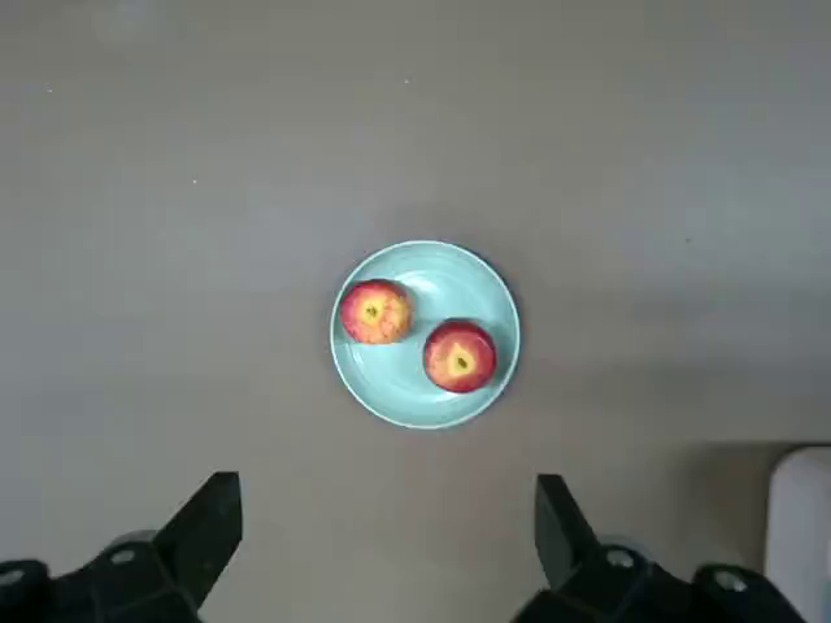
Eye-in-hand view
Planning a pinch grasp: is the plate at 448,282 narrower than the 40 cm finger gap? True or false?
true
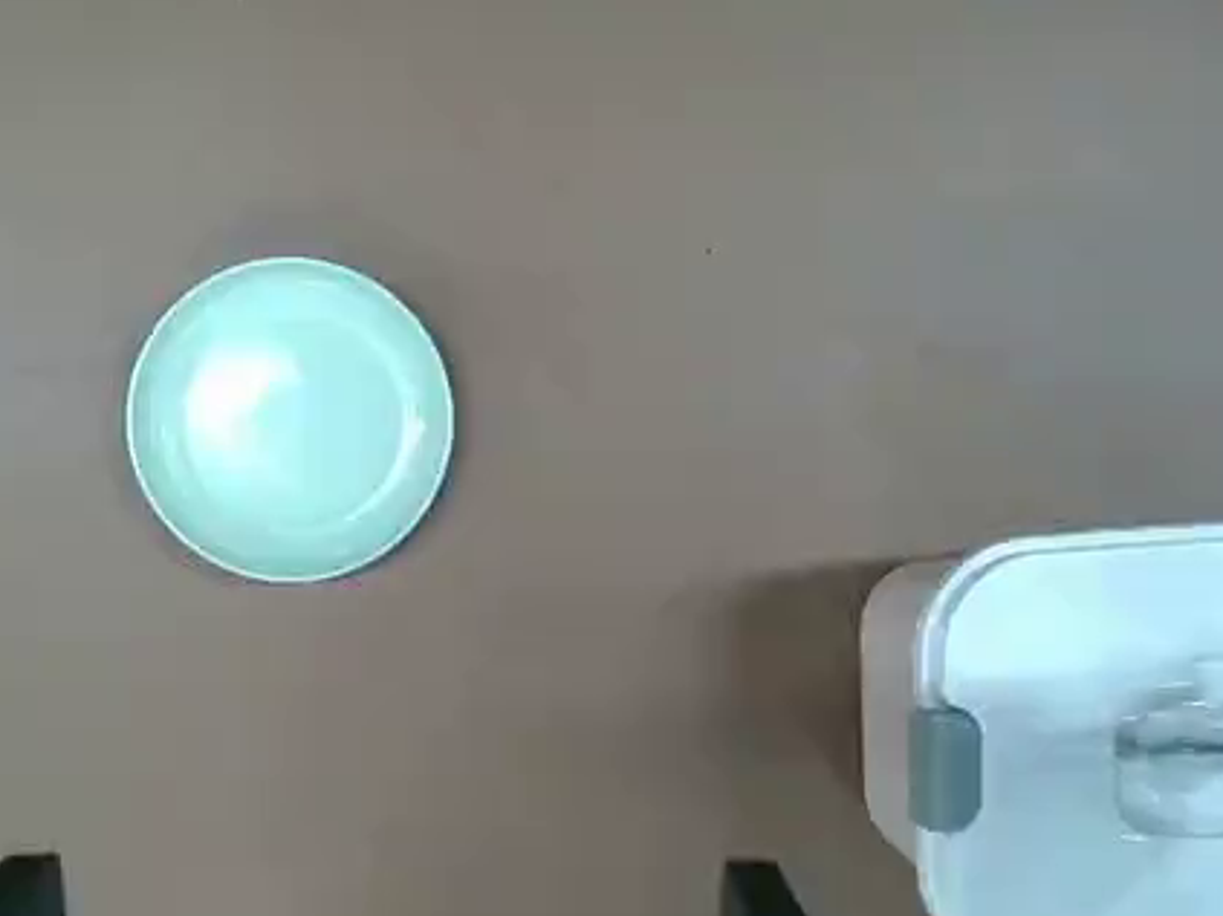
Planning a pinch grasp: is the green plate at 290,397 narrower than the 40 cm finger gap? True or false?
true
